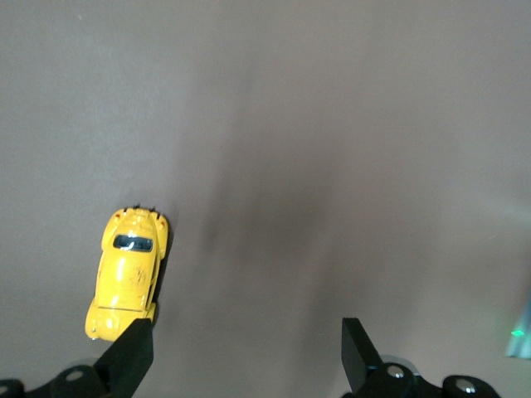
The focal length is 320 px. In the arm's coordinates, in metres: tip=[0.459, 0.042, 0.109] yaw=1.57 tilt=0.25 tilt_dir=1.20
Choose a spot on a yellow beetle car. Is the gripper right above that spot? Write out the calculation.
Yellow beetle car: at (135, 234)
Spot straight below the gripper: (224, 252)
Gap right in the image ≈ -0.065 m
Gap up in the image ≈ 0.028 m
Image right, in the arm's axes = (cos(yaw), sin(yaw)) = (cos(1.57), sin(1.57)) = (0.001, 1.000)
Image up, in the arm's axes = (-sin(yaw), cos(yaw)) = (-1.000, 0.001)
Move = gap right × image right + gap up × image up = -0.065 × (0.001, 1.000) + 0.028 × (-1.000, 0.001) = (-0.028, -0.065) m
Target = tip + move = (0.459, 0.042) + (-0.028, -0.065) = (0.431, -0.023) m
Length of the move = √((-0.028)² + (-0.065)²) = 0.071 m
Lined up (within 0.02 m)? 0.071 ≥ 0.02, so no
